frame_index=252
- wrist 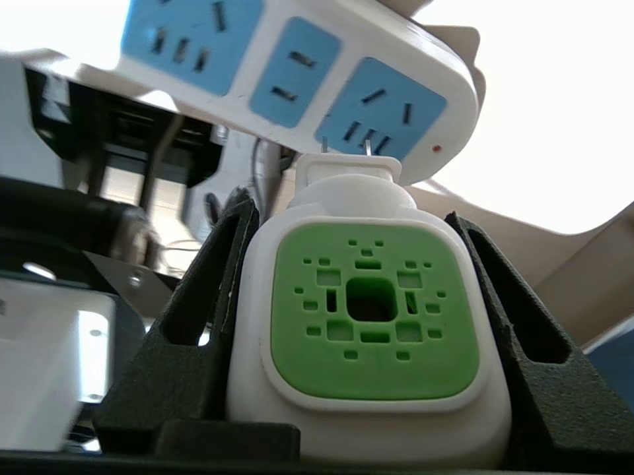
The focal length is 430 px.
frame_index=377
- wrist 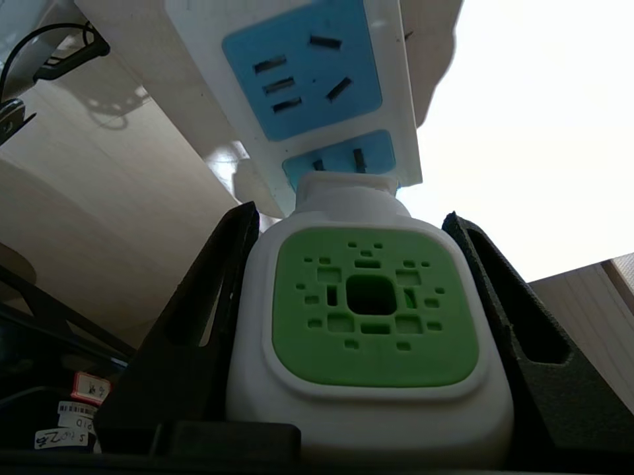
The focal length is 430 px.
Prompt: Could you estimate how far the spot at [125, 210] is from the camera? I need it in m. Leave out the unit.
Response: 1.208

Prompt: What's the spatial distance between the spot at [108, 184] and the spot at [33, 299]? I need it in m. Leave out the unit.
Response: 0.875

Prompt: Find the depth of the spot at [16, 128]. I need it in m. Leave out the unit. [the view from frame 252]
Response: 0.751

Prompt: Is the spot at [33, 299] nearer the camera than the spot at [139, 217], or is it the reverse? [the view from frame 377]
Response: spot at [33, 299]

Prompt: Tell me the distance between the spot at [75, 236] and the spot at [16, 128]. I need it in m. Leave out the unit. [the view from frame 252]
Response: 0.537

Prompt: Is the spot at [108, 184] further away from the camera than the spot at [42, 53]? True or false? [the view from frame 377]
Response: true

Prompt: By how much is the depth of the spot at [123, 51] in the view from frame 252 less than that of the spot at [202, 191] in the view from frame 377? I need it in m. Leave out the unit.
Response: 1.033

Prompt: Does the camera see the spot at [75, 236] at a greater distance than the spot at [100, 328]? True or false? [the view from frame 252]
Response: true

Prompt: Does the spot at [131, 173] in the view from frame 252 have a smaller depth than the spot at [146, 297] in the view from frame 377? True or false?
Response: true

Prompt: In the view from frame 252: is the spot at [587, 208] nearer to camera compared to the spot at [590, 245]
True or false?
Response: true

